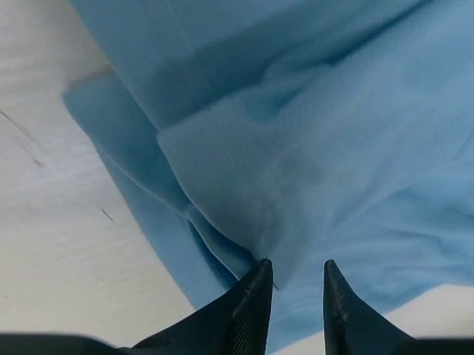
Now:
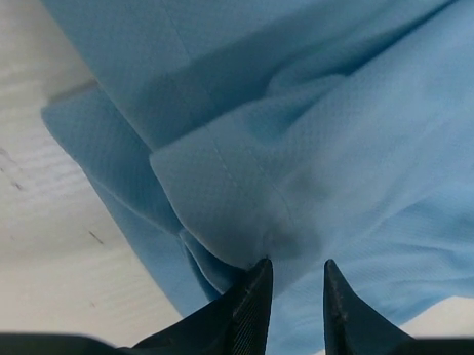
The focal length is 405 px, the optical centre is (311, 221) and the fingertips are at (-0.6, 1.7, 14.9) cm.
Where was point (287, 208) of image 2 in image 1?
[281, 188]
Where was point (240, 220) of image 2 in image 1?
[240, 197]
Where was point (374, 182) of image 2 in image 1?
[362, 166]
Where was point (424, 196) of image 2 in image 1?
[410, 182]
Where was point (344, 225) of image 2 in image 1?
[334, 208]
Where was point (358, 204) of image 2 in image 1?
[347, 188]
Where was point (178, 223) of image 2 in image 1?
[183, 198]
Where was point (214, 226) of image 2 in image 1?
[217, 201]
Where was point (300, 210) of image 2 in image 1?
[293, 191]
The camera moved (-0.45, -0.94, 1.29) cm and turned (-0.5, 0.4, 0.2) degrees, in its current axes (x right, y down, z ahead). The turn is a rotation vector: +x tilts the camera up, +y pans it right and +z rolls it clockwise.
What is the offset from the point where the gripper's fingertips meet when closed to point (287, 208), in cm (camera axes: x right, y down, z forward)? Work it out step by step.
Same point in image 1: (281, 188)
Lens distortion: small
With the camera's turn undone = (281, 188) rotated by (0.5, -0.4, -0.2) degrees = (278, 185)
Shift in y = 185 − 208 = -23 px
Pixels from centre = 185 − 221 = -36 px
Depth = (focal length × move down − pixels from centre × move ahead) / shift = (405 × (-0.94) − (-36) × 1.29) / (-23) = (-380.7 − (-46.44)) / (-23) = -334.26 / (-23) = 14.5 cm
Right of the camera = (x − centre x) × depth / focal length = (287 − 311) × 14.5 / 405 = -0.9 cm
Down from the camera = (y − centre y) × depth / focal length = (208 − 221) × 14.5 / 405 = -0.5 cm
Offset = (right, down, depth) − fingertips = (-0.9, -0.5, 14.5) − (-0.6, 1.7, 14.9) = (-0.3, -2.2, -0.4) cm
Between the fingers? maybe
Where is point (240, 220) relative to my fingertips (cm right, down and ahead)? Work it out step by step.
Same point in image 1: (240, 197)
Lens distortion: small
With the camera's turn undone = (240, 197) rotated by (0.5, -0.4, -0.2) degrees = (237, 194)
Shift in y = 194 − 220 = -26 px
Pixels from centre = 194 − 221 = -27 px
Depth = (focal length × move down − pixels from centre × move ahead) / shift = (405 × (-0.94) − (-27) × 1.29) / (-26) = (-380.7 − (-34.83)) / (-26) = -345.87 / (-26) = 13.3 cm
Right of the camera = (x − centre x) × depth / focal length = (240 − 311) × 13.3 / 405 = -2.3 cm
Down from the camera = (y − centre y) × depth / focal length = (220 − 221) × 13.3 / 405 = 0.0 cm
Offset = (right, down, depth) − fingertips = (-2.3, 0.0, 13.3) − (-0.6, 1.7, 14.9) = (-1.7, -1.7, -1.6) cm
Between the fingers? no
